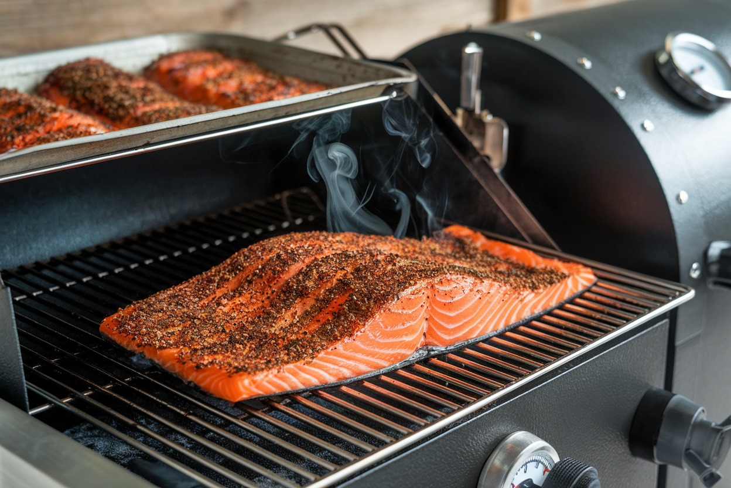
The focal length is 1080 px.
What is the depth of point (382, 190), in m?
0.927
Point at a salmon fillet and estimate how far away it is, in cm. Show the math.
Position in the image: (338, 306)
Edge pixels: (111, 339), (586, 269)
Span in the image = √((586 - 111)² + (339 - 269)²) = 480 px
Physical span ≈ 34.0 cm
Distance = focal length · physical span / span in the image = 1080 · 34.0 / 480 = 76.5 cm
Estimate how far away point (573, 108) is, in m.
0.929
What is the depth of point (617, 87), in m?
0.912
